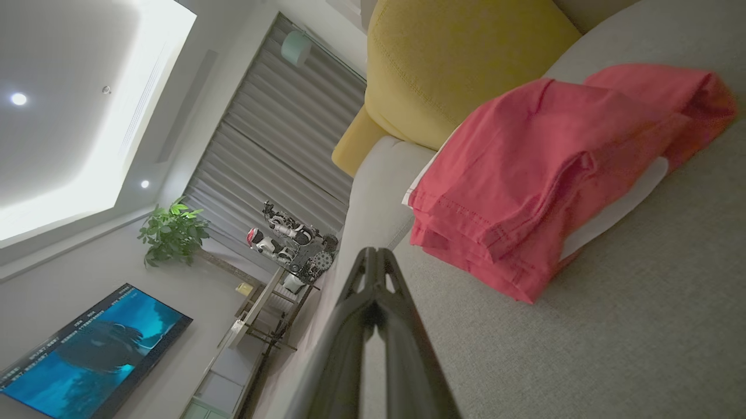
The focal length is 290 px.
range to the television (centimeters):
211
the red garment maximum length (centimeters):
22
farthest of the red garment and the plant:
plant
